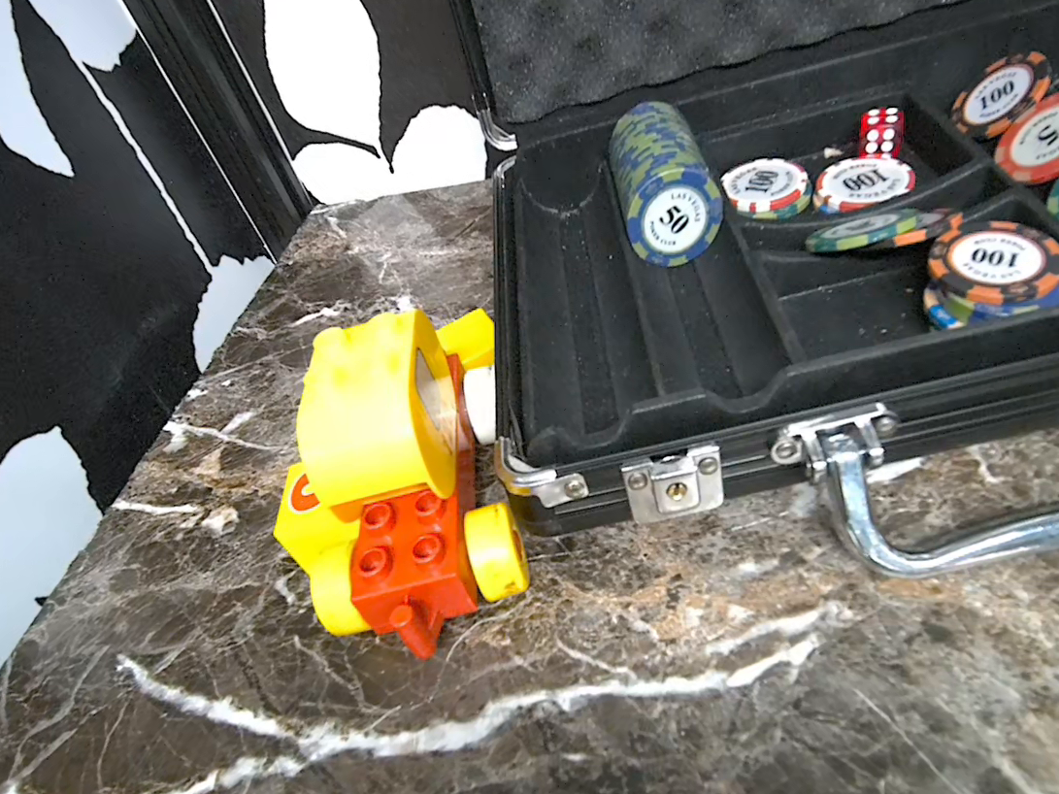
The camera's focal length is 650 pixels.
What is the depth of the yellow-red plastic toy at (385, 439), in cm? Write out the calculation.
Physical span ≈ 9.1 cm
Edge pixels: (368, 321), (416, 656)
Span in the image = √((416 − 368)² + (656 − 321)²) = 338 px
Distance from the camera = focal length × physical span ÷ span in the image = 650 × 9.1 ÷ 338 = 17.5 cm
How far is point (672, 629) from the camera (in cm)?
18.8
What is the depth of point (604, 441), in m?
0.188
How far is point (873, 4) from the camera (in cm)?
30.2
